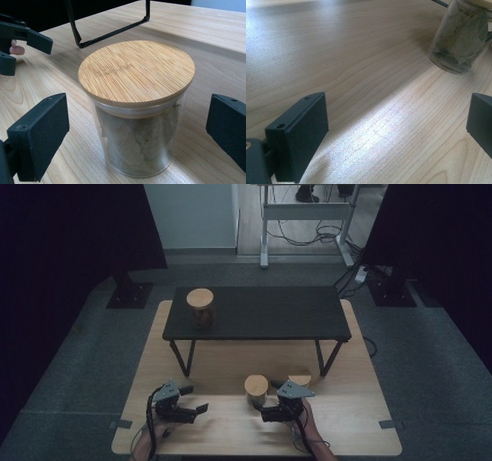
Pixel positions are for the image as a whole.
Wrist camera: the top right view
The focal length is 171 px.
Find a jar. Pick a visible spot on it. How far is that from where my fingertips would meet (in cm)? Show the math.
Where the fingertips would meet: at (398, 99), depth ≈ 11.2 cm
Jar: at (461, 39), depth ≈ 18.7 cm
Ahead = object depth - fingertip depth = 18.7 - 11.2 = 7.5 cm
Right of the fingertips ≈ 7.8 cm
Down from the fingertips ≈ -6.2 cm
Total distance = √(ahead² + right² + down²) = √(7.5² + 7.8² + (-6.2)²) = 12.5 cm
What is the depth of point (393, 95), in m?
0.167
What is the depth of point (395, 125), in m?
0.143
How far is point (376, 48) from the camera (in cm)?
21.7
